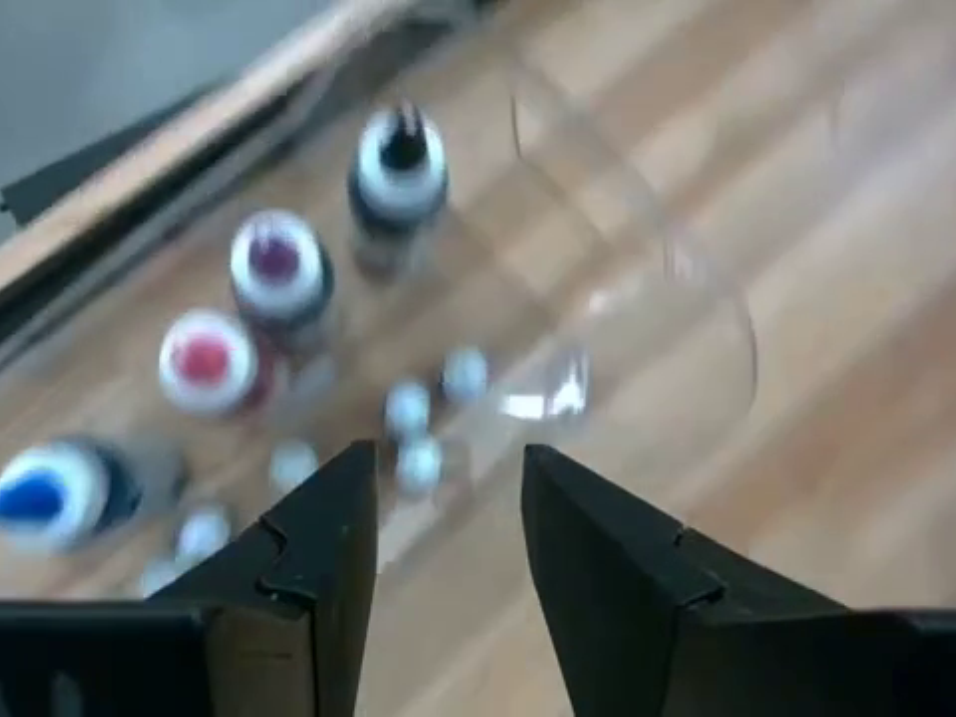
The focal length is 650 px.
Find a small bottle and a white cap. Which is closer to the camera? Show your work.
Small bottle: pixel (401, 180), depth ≈ 21.0 cm
White cap: pixel (210, 357), depth ≈ 18.8 cm
Compare the depths: 18.8 < 21.0
Closer to the camera: white cap
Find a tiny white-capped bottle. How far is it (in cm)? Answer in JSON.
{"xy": [82, 484], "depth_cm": 19.0}
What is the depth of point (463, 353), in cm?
29.6
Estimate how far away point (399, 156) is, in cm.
20.8
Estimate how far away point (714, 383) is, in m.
0.30
